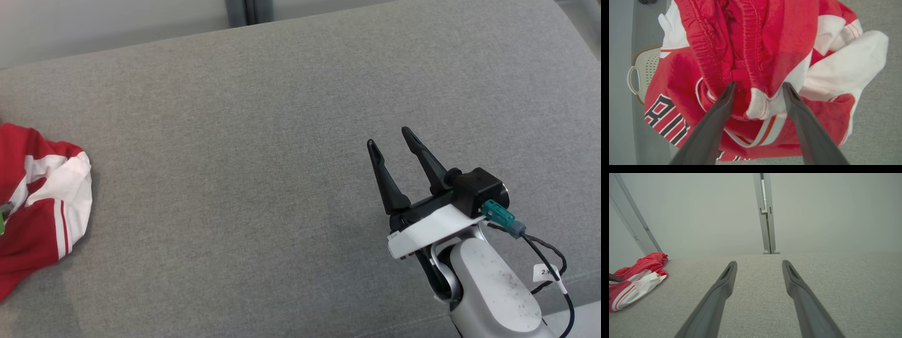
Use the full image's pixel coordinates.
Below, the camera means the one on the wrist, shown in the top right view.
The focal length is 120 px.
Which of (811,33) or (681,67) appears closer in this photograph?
(811,33)

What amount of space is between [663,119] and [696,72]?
0.240 ft

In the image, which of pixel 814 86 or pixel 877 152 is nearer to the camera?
pixel 814 86

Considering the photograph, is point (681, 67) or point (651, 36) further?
point (651, 36)

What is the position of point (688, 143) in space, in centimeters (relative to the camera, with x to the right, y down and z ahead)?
(-3.3, 3.0, 5.6)

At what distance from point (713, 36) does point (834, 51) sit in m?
0.121

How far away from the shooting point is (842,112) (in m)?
0.090

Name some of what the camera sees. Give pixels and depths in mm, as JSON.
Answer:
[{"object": "beige perforated basket", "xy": [641, 71], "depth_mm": 493}, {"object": "garment", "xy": [756, 45], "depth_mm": 99}]

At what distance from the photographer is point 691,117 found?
0.118 meters

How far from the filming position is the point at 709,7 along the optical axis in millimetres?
102

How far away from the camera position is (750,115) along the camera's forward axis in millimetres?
94

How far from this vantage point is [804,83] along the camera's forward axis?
0.112 metres

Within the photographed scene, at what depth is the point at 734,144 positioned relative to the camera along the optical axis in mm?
123

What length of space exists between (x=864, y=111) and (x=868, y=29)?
10.0cm

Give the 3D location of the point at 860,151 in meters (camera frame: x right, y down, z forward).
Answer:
(0.136, 0.089, 0.143)

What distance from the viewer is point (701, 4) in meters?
0.102

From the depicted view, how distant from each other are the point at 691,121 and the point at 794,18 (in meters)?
0.134

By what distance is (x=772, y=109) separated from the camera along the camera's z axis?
9.7cm
